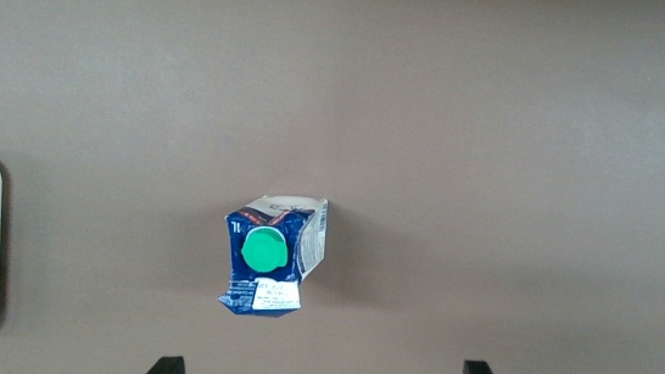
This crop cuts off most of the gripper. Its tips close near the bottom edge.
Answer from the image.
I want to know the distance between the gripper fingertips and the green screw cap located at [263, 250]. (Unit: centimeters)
19 cm.
